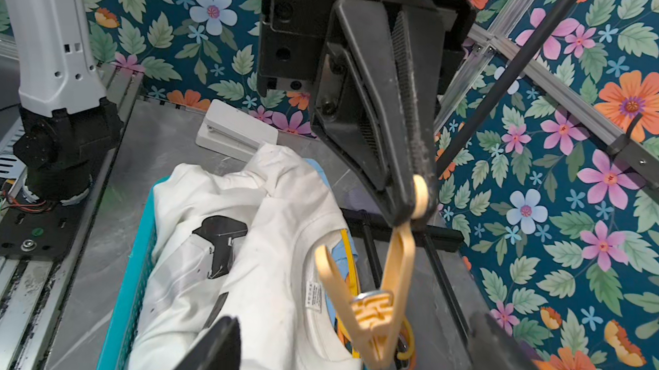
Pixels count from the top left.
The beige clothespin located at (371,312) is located 0.020 m from the end effector's fingertips.
